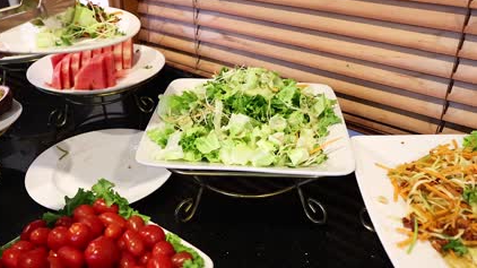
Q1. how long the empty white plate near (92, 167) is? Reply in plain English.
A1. Around 8.3 inches long.

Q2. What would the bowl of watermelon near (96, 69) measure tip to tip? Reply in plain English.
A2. About 8.6 inches, I think.

